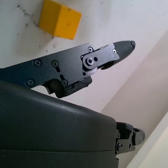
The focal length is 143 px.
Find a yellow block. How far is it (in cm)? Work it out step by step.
Position in the image: (60, 18)
Edges: (53, 35), (63, 5)
Size in pixels = √((63 - 53)² + (35 - 5)²) = 32 px
True size ≈ 4.9 cm
Distance from the camera = focal length · true size / size in pixels = 143 · 4.9 / 32 = 21.9 cm
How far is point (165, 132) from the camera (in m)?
0.805
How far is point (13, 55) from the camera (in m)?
0.241
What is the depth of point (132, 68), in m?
0.725
